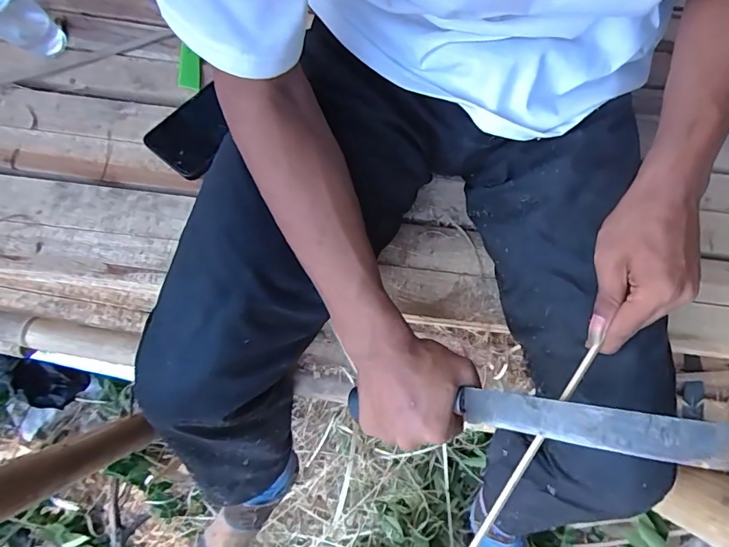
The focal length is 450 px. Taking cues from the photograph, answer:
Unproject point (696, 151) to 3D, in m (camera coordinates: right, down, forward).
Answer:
(0.233, -0.085, 0.291)

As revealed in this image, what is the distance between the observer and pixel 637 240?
0.303m

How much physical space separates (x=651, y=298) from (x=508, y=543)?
52.2cm

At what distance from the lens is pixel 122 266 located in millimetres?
481

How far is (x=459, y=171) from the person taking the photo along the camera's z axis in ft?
1.444

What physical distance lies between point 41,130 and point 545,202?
550 millimetres

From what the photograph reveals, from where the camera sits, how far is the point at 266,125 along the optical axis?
32.8 centimetres

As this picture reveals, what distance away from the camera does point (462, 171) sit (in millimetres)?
439

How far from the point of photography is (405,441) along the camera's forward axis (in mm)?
376

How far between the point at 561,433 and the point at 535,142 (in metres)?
0.241

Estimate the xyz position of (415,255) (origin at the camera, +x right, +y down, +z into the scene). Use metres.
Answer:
(0.056, -0.020, 0.479)

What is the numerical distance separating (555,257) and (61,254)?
1.568 ft

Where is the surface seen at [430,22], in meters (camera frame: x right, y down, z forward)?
(0.053, -0.200, 0.341)

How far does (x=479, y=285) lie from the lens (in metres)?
0.467

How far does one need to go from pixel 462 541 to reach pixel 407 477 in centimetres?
24.0

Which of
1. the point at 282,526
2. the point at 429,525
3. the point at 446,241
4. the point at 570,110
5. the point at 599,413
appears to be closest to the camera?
the point at 599,413

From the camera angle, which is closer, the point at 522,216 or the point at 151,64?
the point at 522,216

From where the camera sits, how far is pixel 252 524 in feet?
2.364

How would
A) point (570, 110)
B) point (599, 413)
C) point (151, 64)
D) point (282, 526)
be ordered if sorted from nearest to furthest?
point (599, 413), point (570, 110), point (151, 64), point (282, 526)

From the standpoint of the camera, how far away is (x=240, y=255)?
38.6 cm

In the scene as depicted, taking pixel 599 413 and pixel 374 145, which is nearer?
pixel 599 413

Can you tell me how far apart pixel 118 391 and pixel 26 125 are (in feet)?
2.738

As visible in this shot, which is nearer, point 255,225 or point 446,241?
point 255,225
